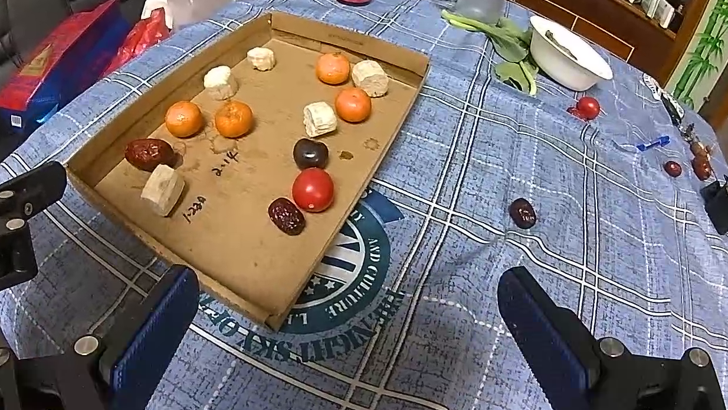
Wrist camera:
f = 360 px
1. need width of the small red tomato near x=312, y=191
I need it in metres.
0.029
2. The white bowl near x=577, y=68 is how far from the dark chestnut near x=522, y=212 in metres?
0.267
